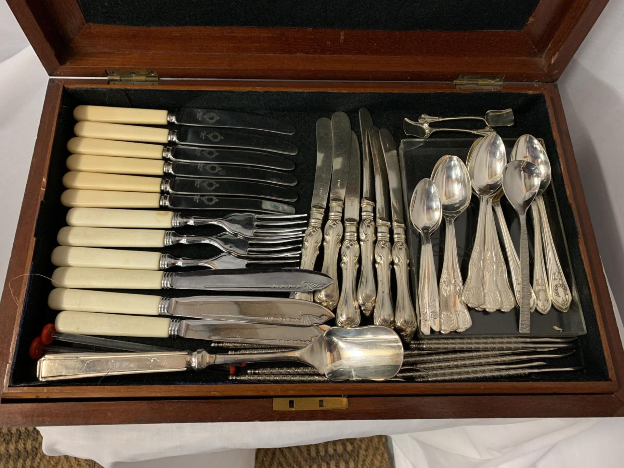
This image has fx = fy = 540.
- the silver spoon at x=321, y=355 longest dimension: 0.25 m
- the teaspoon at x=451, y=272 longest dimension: 0.13 m
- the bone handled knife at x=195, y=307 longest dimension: 0.20 m
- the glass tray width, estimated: 0.14 m
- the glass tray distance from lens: 0.42 m
